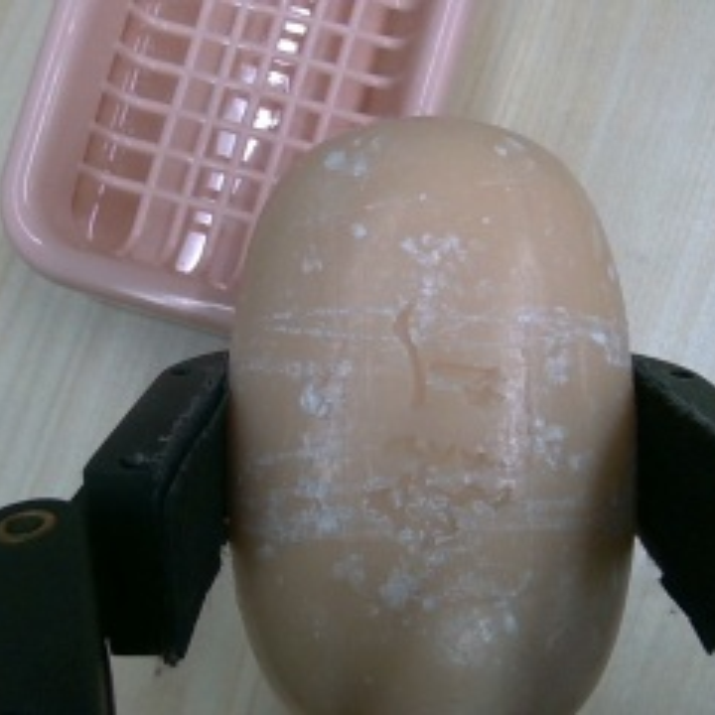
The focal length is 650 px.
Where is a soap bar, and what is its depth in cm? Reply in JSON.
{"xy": [430, 403], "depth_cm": 7.4}
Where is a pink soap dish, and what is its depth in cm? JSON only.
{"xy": [183, 135], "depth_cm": 15.4}
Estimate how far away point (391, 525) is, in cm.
7.3
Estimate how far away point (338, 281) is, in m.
0.078
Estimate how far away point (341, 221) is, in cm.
8.0
